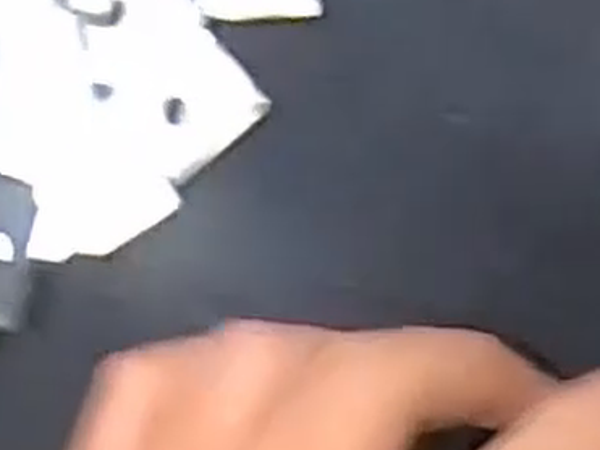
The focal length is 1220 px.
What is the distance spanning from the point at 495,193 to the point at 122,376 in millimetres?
80

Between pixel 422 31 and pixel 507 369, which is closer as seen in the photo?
pixel 507 369

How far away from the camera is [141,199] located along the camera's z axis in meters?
0.228

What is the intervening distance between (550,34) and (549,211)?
34mm

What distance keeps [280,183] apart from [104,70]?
4.0 centimetres

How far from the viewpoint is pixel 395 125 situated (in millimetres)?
238

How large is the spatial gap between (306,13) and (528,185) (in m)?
0.054

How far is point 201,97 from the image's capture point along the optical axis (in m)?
0.233

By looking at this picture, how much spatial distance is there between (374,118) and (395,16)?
20 millimetres

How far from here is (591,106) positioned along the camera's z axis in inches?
9.42

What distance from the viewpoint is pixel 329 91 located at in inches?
9.32

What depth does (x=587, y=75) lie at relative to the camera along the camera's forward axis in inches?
9.40

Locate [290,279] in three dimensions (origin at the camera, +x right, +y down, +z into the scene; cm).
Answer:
(-0.2, 1.0, 23.3)

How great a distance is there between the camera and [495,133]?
0.240 m

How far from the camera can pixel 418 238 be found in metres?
0.237

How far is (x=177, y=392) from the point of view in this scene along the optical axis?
0.211 m

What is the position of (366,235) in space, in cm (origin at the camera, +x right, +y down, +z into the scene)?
(1.3, 0.2, 23.6)

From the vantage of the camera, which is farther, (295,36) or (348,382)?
(295,36)

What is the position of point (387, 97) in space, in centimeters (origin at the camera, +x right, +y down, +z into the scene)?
(1.7, -2.5, 23.8)

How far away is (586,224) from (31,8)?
11.3cm
